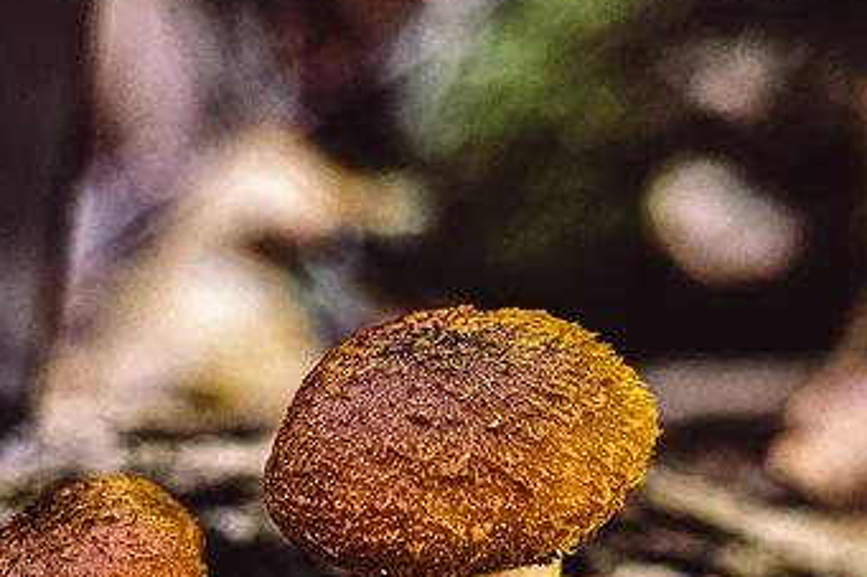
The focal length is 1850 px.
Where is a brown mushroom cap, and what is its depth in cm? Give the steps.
Pixel: (458, 443)
Edge pixels: (265, 481), (654, 407)
Size in the image = sqrt((654 - 265)**2 + (481 - 407)**2) = 396 px
Actual size ~ 2.0 cm
Depth = focal length * actual size / size in the image = 1850 * 2.0 / 396 = 9.3 cm
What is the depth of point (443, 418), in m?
0.094
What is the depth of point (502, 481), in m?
0.093
